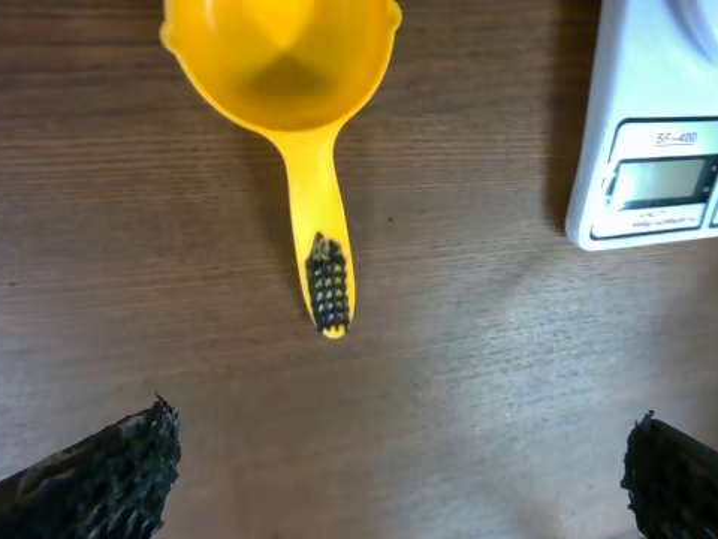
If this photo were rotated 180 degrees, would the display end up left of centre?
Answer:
yes
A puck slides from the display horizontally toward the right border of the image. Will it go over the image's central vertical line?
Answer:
no
